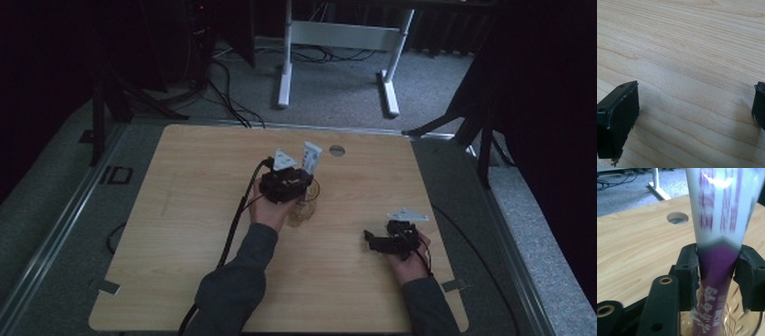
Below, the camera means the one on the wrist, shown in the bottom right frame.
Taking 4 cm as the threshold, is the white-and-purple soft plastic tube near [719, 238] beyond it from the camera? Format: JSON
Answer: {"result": true}
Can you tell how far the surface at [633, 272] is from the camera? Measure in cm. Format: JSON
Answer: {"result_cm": 25.2}
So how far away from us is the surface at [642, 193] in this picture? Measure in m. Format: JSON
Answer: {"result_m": 1.650}
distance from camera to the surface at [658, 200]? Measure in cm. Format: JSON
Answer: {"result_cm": 157.4}
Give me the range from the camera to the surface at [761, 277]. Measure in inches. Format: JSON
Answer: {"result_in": 2.7}
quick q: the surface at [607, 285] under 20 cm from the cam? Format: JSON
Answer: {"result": false}
